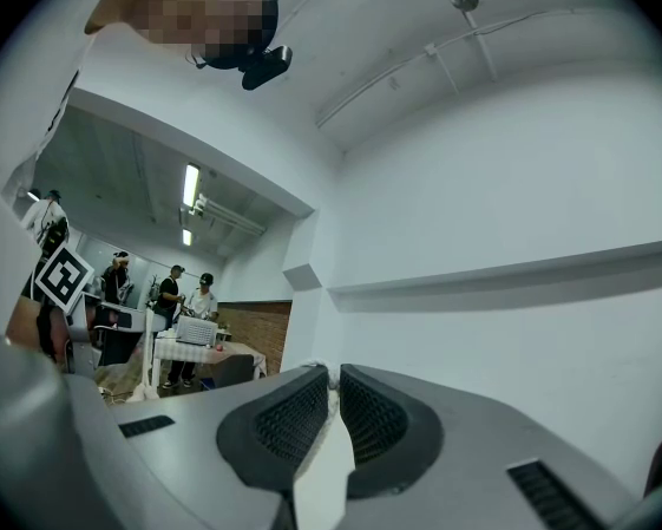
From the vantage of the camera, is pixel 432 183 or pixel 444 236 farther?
pixel 432 183

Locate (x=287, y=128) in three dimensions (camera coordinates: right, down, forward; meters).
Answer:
(-0.417, -1.321, 1.465)

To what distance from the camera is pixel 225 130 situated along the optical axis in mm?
1055

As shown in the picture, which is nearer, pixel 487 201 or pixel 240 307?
pixel 487 201

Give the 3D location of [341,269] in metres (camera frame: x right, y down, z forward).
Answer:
(0.077, 0.034, 1.285)

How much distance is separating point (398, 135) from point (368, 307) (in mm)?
1553

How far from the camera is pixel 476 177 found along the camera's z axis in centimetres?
76.2

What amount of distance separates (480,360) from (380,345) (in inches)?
22.06

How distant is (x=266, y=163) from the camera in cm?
126.9

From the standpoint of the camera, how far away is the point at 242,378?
58.55 inches

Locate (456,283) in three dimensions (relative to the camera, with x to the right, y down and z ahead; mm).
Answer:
(655, 91, 811)

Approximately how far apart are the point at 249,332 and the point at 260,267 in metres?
1.072

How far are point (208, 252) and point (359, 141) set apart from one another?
227.57 inches

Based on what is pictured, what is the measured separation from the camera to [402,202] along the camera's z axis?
109.0cm

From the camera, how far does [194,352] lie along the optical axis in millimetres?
1421

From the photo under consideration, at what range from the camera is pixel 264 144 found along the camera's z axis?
4.195ft

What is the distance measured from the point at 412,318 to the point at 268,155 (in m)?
1.584

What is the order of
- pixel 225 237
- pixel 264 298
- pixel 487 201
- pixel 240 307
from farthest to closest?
pixel 225 237 > pixel 240 307 > pixel 264 298 > pixel 487 201

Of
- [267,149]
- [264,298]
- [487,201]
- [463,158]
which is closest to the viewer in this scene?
[487,201]

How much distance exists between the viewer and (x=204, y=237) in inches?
179.06

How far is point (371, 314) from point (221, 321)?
4696 millimetres

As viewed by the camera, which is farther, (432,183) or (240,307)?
(240,307)

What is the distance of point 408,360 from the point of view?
84.1cm
